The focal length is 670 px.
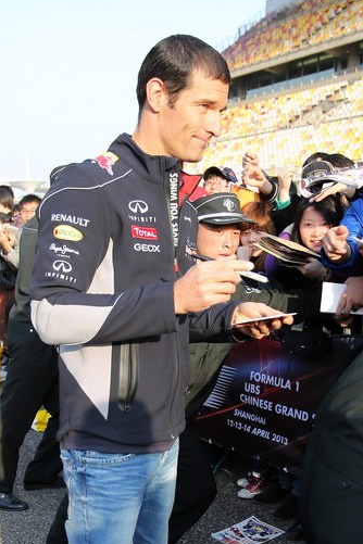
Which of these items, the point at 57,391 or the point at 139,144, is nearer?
the point at 139,144

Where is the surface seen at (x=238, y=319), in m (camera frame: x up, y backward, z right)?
(-0.16, -2.22, 0.19)

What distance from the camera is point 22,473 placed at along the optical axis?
4957 mm

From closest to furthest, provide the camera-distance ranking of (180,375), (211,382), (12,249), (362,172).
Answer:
(180,375), (362,172), (211,382), (12,249)

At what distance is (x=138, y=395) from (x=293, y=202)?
389 cm

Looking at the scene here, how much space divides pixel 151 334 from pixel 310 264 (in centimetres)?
238

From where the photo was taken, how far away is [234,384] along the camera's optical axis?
429cm

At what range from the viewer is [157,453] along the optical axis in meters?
1.86

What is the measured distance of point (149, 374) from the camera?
1.84m

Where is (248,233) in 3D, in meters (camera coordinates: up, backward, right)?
(0.24, -4.53, 0.44)

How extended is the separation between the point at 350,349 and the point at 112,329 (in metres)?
1.78

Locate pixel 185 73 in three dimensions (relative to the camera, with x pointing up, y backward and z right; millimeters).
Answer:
(522, -1911, 12)

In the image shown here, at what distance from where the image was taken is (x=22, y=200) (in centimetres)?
866

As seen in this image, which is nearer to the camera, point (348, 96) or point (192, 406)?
point (192, 406)

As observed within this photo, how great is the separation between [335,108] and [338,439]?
29410 millimetres

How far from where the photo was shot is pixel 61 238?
1690mm

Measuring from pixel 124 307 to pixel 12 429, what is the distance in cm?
312

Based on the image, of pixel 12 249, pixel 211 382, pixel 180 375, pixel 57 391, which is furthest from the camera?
pixel 12 249

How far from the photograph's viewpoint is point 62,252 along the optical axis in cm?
168

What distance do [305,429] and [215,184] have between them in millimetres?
2979

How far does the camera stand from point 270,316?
2.21 m

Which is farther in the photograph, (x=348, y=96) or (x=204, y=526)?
(x=348, y=96)

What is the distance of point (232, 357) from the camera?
4.31 metres
